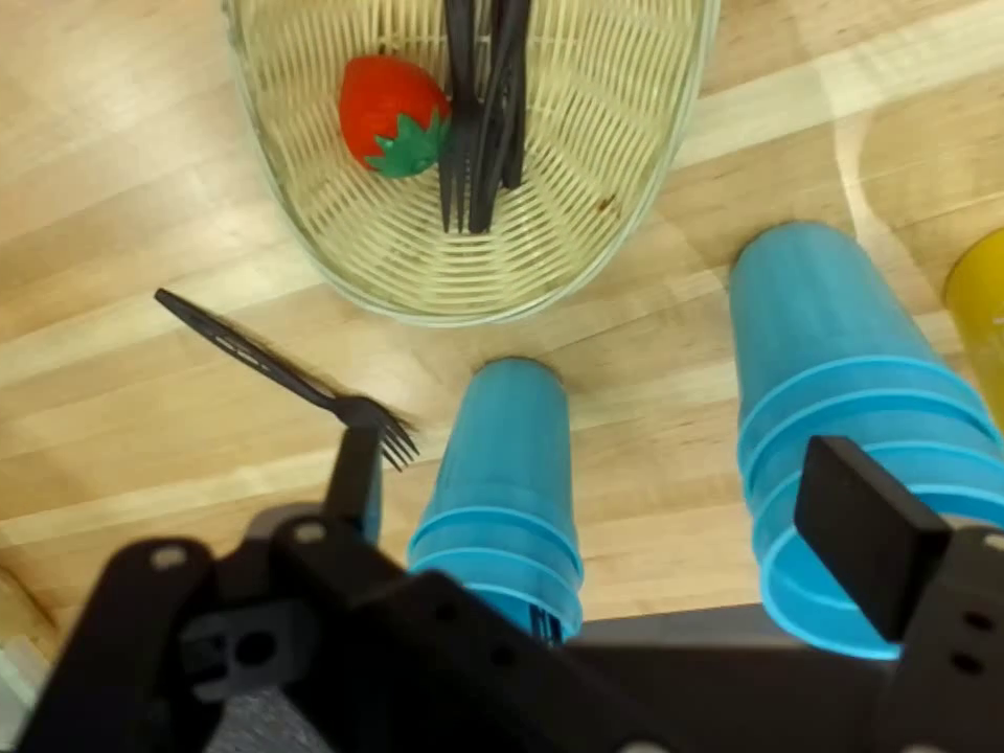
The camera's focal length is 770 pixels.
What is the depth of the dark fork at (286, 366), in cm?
43.6
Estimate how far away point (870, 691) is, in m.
0.09
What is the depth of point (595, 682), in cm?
7.6
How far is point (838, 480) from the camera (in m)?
0.14
